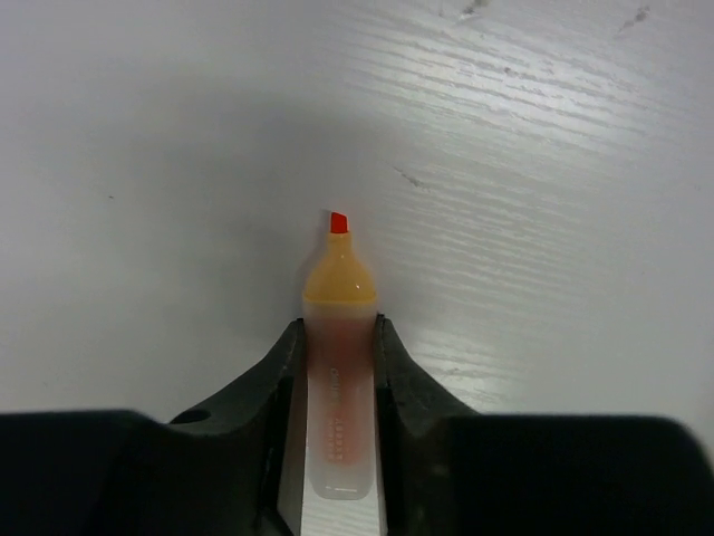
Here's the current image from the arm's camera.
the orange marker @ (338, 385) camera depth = 142 mm
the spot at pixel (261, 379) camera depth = 94 mm
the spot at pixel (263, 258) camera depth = 146 mm
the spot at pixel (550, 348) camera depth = 153 mm
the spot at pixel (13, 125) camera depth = 134 mm
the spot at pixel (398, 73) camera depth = 127 mm
